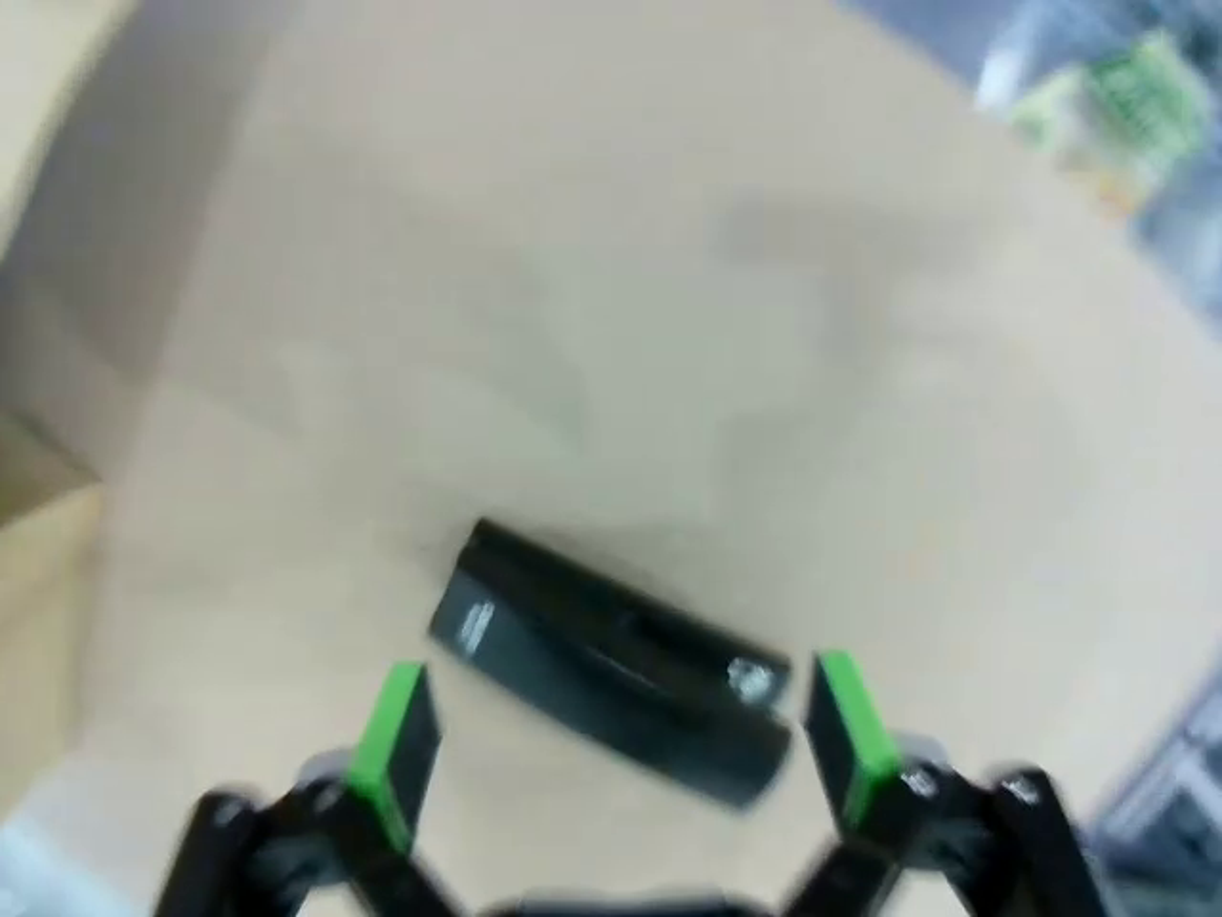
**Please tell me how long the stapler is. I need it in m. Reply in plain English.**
In real life, the stapler is about 0.108 m long.

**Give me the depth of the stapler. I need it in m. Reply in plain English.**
Along the camera's viewing axis, the stapler is 0.184 m out.

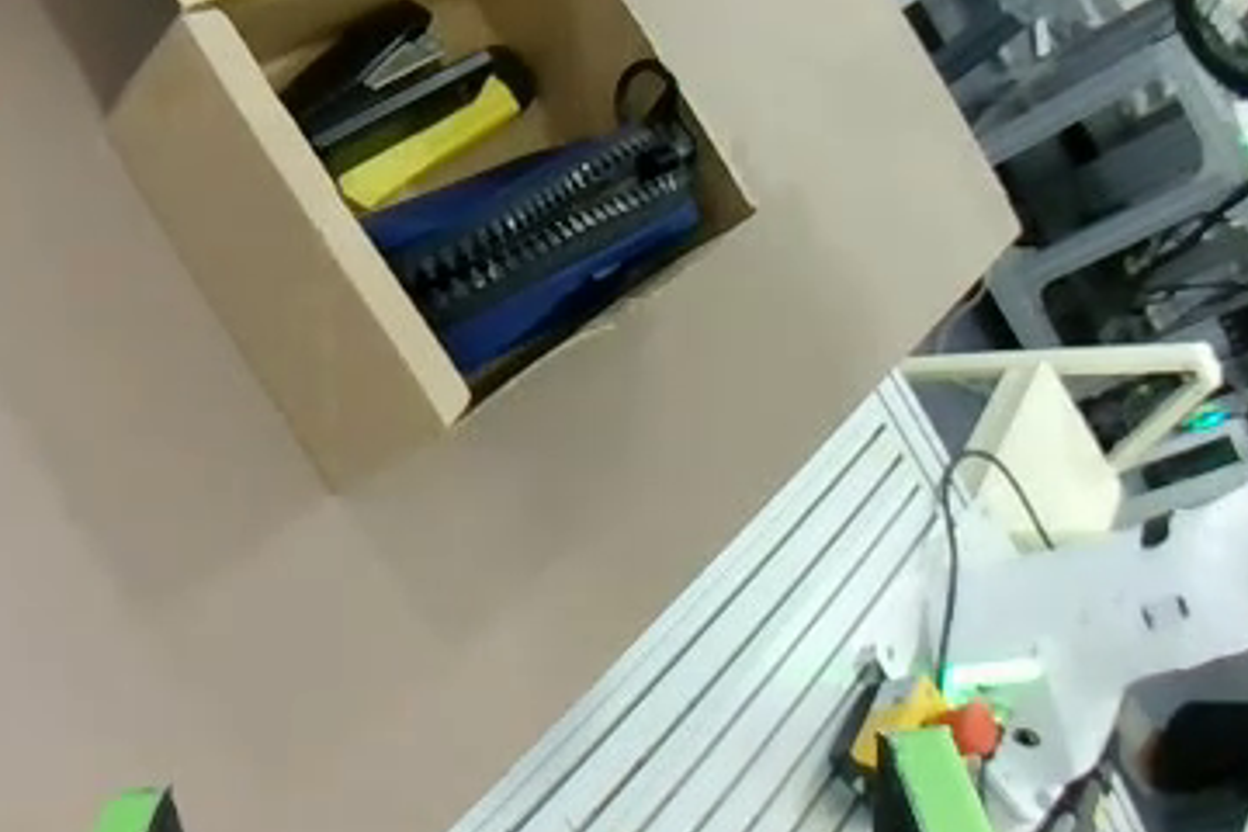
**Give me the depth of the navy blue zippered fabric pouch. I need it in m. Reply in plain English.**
Along the camera's viewing axis, the navy blue zippered fabric pouch is 0.496 m out.

